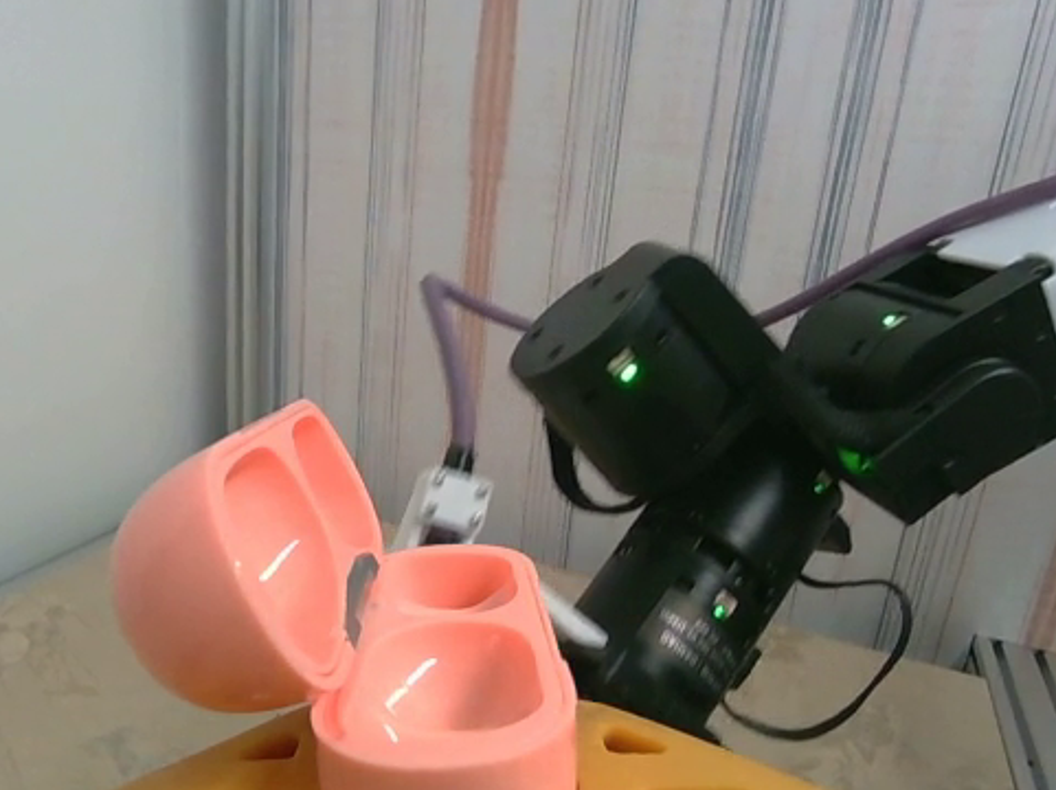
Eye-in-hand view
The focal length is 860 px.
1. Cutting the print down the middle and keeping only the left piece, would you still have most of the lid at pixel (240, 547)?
yes
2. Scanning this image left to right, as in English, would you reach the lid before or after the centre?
before
